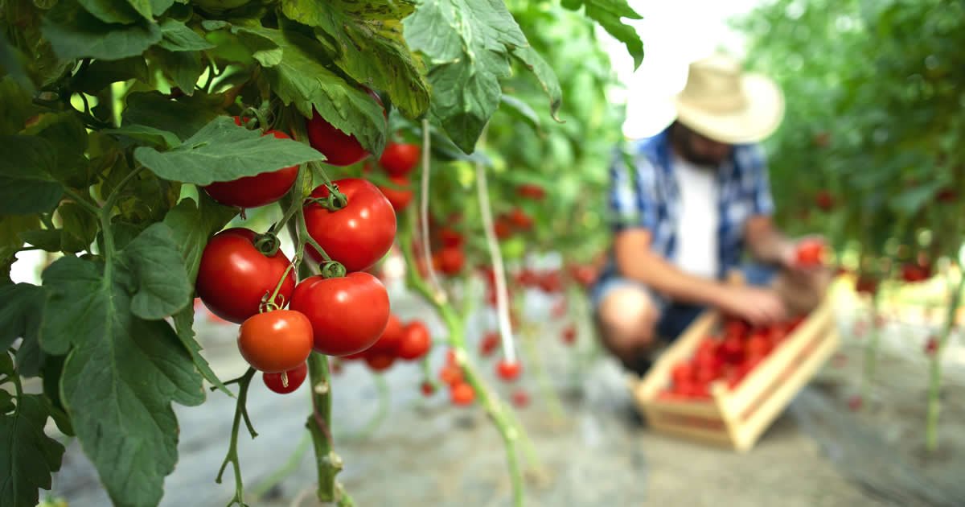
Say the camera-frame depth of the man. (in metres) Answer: 2.15
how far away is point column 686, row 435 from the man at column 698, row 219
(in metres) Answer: 0.74
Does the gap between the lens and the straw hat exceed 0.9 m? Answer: yes
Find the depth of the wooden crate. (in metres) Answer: 1.58
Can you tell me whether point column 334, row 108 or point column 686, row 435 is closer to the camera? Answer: point column 334, row 108
